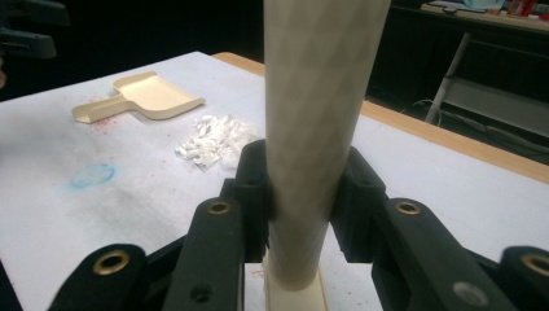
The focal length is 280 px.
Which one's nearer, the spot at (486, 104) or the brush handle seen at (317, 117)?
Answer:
brush handle seen at (317, 117)
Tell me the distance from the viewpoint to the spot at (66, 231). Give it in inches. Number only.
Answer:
11.2
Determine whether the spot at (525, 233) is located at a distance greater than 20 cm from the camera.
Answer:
yes
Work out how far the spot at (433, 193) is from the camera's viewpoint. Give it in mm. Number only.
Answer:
353
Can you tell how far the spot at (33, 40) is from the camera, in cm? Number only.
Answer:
29.3
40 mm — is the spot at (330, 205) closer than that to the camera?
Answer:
no
